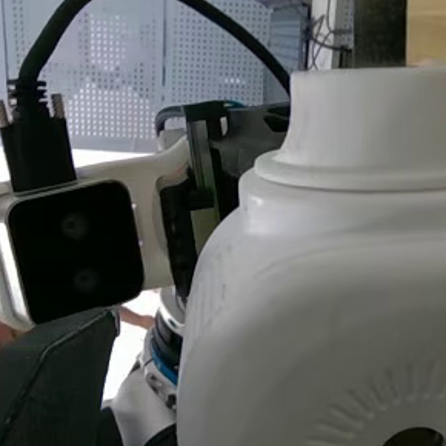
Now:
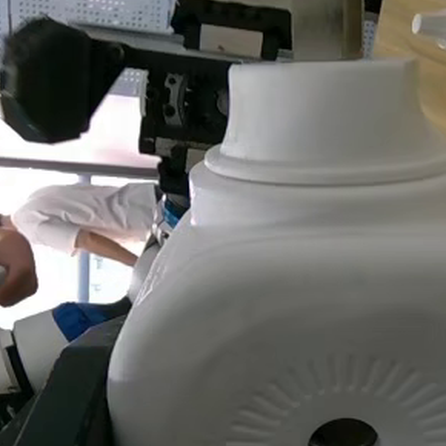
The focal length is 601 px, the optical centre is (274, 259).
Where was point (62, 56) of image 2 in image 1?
moved
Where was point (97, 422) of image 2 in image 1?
on the gripper
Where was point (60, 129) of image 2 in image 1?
moved
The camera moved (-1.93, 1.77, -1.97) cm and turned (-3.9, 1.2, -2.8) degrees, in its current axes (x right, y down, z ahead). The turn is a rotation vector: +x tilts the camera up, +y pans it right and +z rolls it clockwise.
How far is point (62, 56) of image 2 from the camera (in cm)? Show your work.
In image 1: it moved, so can't triangulate
Estimated depth ≈ 17.4 cm
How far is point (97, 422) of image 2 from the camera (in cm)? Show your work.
In image 1: it moves with the camera, so can't triangulate
Estimated depth ≈ 6.8 cm
